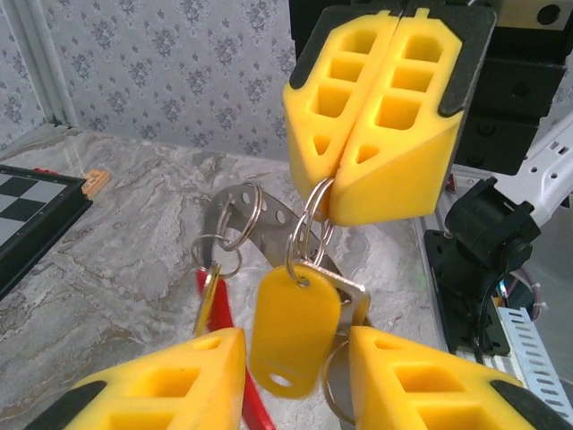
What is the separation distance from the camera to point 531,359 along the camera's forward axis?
400 millimetres

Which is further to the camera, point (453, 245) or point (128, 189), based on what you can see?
point (128, 189)

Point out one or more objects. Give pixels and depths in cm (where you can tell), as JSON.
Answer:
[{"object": "marbled worktop", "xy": [116, 260], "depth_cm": 44.9}, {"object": "thin steel keyring", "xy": [311, 224]}, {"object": "smooth oval yellow tag", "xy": [295, 327], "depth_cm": 9.3}]

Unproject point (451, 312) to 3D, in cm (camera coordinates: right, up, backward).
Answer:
(19.8, -11.9, -42.9)

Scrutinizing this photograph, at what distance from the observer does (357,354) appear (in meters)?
0.076

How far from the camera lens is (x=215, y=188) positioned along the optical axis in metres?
0.585

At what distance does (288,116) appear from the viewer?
0.101 m

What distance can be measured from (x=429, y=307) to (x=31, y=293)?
47.5 centimetres

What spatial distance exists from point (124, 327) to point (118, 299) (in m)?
0.040

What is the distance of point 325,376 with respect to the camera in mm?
96

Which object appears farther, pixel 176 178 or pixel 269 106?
pixel 269 106

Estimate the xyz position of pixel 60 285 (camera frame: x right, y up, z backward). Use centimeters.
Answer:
(-27.2, -8.2, -41.1)

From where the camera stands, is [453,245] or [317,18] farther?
[453,245]

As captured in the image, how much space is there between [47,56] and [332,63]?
789 millimetres

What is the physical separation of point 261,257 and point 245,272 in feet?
0.114

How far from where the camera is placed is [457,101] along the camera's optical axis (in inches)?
3.48

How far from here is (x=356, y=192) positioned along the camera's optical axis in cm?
8.8

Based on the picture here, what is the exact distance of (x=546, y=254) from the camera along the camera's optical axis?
0.537 m
